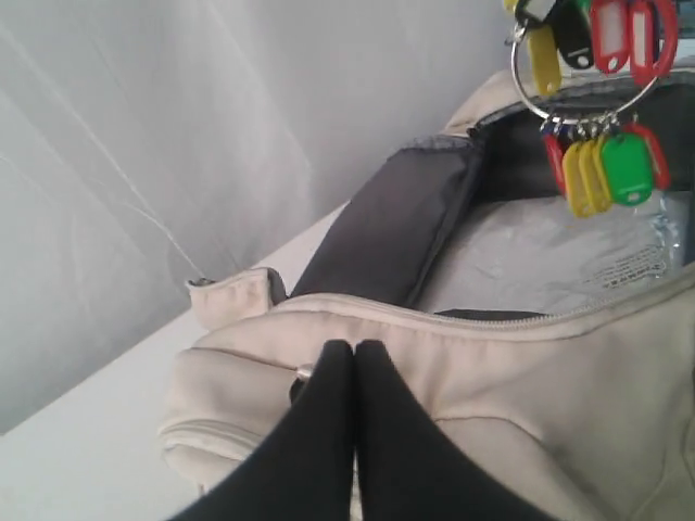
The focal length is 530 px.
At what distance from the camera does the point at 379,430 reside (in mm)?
80

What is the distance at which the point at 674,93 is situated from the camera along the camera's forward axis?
15.78 inches

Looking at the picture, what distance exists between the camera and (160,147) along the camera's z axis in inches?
25.67

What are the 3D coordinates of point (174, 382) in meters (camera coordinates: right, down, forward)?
(-0.088, 0.075, 0.276)

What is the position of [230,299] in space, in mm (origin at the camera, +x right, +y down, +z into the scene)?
(-82, 44, 380)

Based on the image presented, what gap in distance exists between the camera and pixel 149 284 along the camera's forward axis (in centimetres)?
70.3

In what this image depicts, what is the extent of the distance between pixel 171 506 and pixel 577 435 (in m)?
0.387

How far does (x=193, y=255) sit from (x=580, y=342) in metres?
0.604

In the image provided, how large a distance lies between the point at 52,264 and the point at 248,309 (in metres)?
0.376

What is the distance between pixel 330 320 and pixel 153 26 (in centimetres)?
50.3

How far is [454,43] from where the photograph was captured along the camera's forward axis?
0.827 m

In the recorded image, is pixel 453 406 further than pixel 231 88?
No

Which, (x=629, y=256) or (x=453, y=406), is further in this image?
(x=629, y=256)

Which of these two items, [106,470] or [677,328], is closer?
[677,328]

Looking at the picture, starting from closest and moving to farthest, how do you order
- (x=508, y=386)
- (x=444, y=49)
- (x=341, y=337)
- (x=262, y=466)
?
(x=262, y=466) < (x=508, y=386) < (x=341, y=337) < (x=444, y=49)

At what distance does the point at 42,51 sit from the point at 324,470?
0.620 m

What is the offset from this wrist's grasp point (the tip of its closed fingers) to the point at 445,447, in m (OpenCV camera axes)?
(0.012, -0.002, -0.044)

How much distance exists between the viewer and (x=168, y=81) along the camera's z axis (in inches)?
24.93

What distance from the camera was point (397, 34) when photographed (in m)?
0.771

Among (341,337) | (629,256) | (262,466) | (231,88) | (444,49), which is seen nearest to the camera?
(262,466)

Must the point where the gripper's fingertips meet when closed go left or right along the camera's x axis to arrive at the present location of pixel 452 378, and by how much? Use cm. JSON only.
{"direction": "right", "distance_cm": 3.9}

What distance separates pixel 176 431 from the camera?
24.9cm

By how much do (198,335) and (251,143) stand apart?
0.257m

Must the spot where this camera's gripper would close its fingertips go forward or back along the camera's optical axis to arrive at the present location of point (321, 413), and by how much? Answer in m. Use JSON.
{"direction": "back", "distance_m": 0.035}

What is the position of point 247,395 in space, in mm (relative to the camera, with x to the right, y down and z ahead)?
(-44, 71, 241)

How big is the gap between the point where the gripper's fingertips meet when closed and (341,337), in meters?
0.114

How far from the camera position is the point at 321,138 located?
0.761 metres
